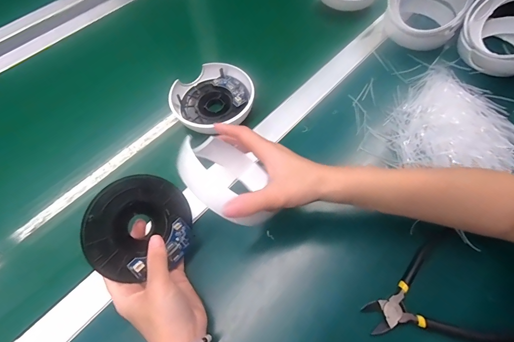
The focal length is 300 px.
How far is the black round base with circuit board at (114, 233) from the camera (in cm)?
30.0
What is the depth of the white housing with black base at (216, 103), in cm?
44.0
